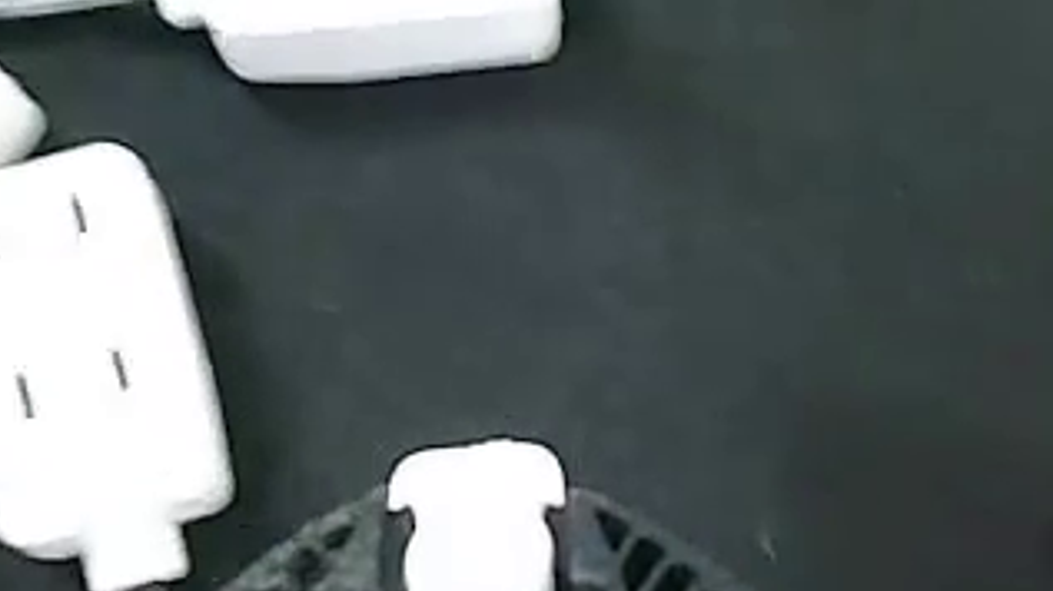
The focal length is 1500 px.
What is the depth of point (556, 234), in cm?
21.3
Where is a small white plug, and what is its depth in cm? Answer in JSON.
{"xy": [84, 400], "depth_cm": 18.7}
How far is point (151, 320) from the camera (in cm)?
18.9
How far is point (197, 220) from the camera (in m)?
0.213
